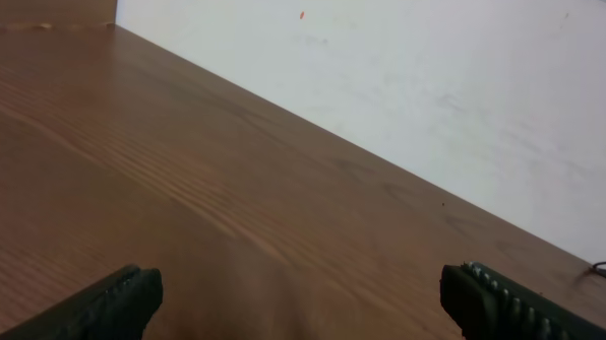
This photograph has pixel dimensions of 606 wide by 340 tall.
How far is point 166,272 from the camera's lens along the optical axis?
26.7 centimetres

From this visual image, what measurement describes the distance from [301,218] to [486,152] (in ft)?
1.242

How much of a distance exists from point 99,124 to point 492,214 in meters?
0.651

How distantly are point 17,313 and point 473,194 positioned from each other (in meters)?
0.637

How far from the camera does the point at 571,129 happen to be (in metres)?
0.522

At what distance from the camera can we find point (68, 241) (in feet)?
0.841

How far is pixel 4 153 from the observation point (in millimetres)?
299

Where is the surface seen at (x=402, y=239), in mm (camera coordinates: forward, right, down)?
(436, 131, 91)

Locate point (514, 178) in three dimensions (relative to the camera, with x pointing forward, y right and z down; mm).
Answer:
(576, 372, 14)

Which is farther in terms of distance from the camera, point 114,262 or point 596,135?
point 596,135

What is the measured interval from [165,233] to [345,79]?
1.347 ft

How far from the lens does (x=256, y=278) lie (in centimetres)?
29.7

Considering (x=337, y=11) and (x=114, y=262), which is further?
(x=337, y=11)

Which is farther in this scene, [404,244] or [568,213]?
[568,213]

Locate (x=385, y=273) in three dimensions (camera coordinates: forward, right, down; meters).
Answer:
(0.370, 0.093, 0.116)

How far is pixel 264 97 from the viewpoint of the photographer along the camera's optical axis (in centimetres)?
63.6

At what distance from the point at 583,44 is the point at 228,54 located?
569 millimetres

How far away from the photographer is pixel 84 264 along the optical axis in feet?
0.810

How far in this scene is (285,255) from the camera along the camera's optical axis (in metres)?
0.333

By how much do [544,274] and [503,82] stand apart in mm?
307

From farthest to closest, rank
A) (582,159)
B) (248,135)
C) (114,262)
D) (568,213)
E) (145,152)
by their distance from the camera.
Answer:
1. (568,213)
2. (582,159)
3. (248,135)
4. (145,152)
5. (114,262)

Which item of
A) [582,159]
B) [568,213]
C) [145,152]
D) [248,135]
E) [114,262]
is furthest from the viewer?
[568,213]

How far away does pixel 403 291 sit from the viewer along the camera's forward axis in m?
0.357
